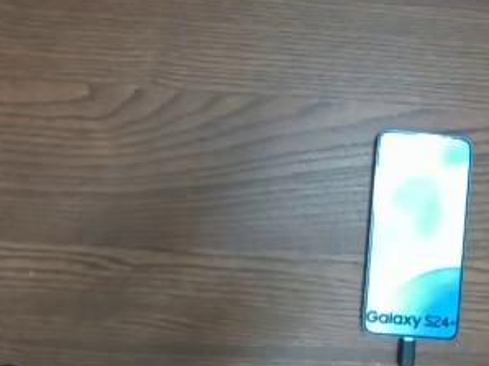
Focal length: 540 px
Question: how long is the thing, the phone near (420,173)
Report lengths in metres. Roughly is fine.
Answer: 0.16 metres

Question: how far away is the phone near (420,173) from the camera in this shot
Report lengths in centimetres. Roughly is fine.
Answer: 41 centimetres

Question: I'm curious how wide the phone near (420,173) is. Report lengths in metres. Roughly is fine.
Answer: 0.07 metres

